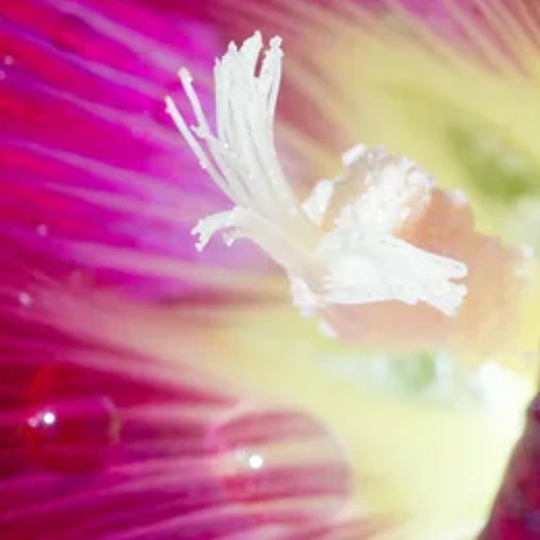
Operator: At what distance from the camera does the stamen appear? In cm, please. Just the number.
Robot: 8.9
Operator: At what distance from the camera does the small water bead at x=279, y=462 appear? In cm, please. Just the number.
Robot: 9.0
Operator: At what distance from the camera does the spot at pixel x=196, y=3 appear? In cm, please. Just the number.
Robot: 9.3
